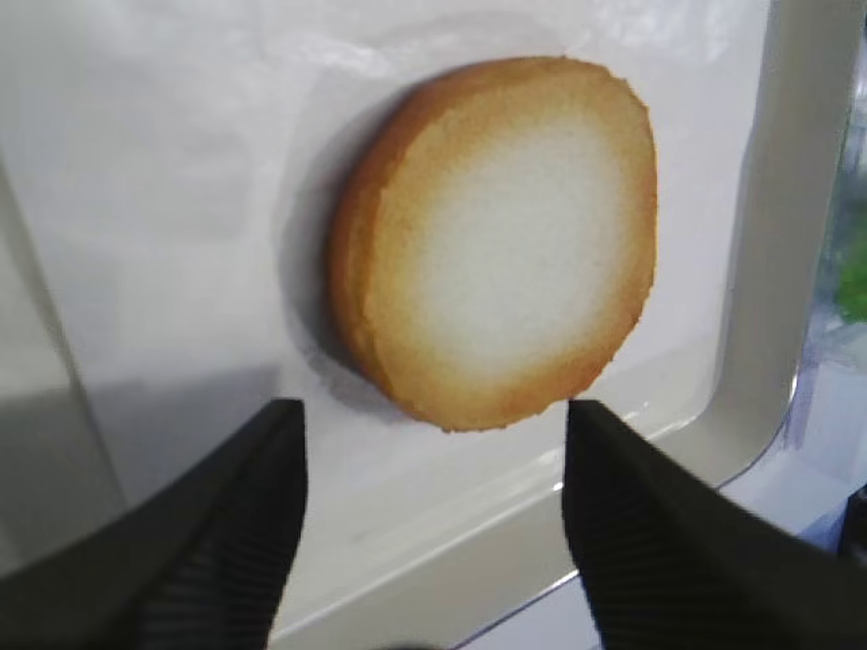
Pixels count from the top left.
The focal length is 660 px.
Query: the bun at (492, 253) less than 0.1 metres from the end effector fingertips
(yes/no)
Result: Yes.
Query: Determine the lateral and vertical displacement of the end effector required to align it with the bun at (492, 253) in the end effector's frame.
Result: 0.013 metres right; 0.021 metres up.
